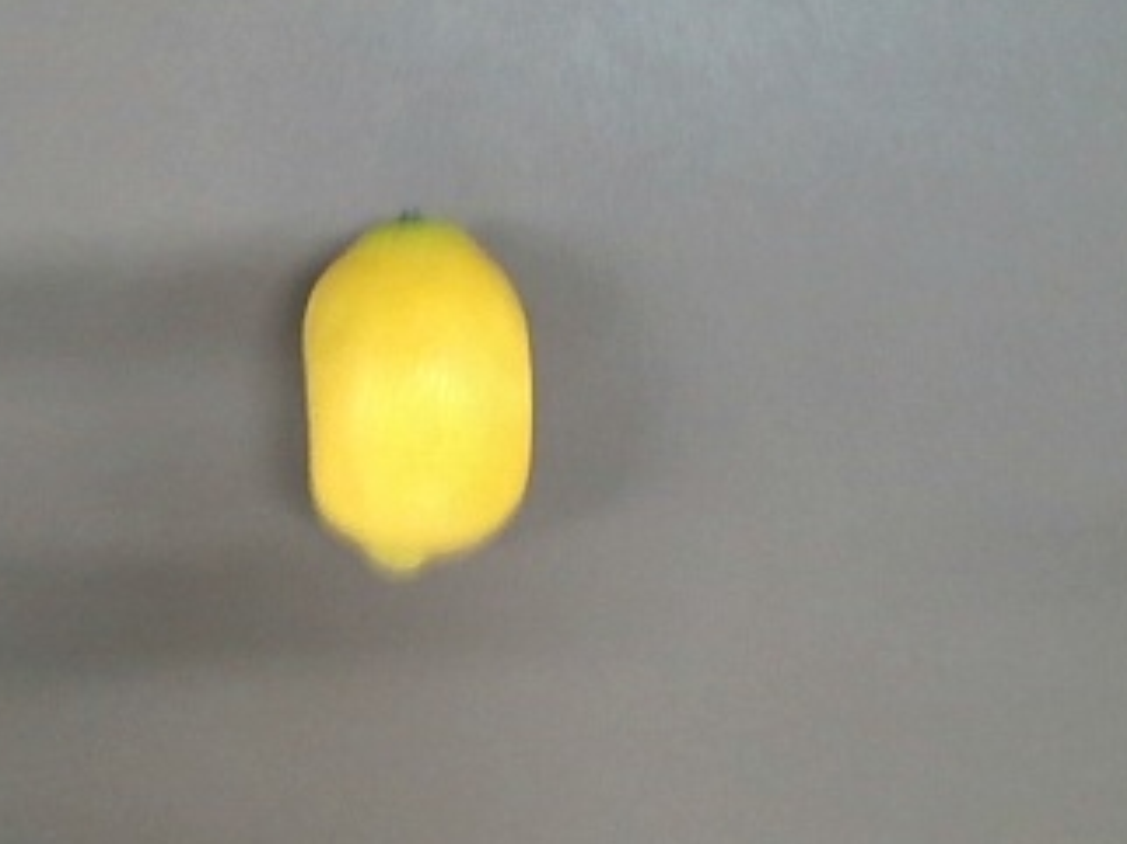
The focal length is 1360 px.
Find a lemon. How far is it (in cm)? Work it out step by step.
Pixel: (418, 341)
Endpoints: (409, 215), (428, 561)
Apparent size = sqrt((428 - 409)^2 + (561 - 215)^2) = 347 px
Real size ≈ 8.6 cm
Distance from the camera = focal length * real size / apparent size = 1360 * 8.6 / 347 = 33.7 cm
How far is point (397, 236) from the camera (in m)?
0.335
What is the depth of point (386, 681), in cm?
39.3
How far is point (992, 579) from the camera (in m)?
0.382
